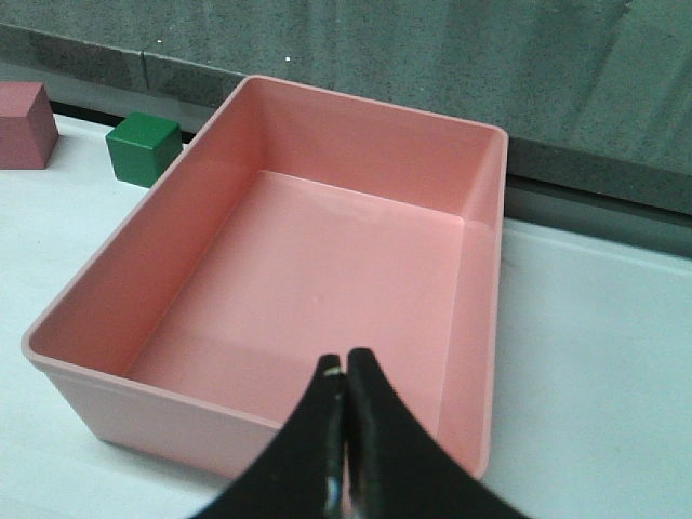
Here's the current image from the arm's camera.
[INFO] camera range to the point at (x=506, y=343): 0.43 meters
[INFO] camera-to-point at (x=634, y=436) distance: 0.39 meters
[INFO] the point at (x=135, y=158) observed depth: 0.50 meters
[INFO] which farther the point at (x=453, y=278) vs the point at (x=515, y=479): the point at (x=453, y=278)
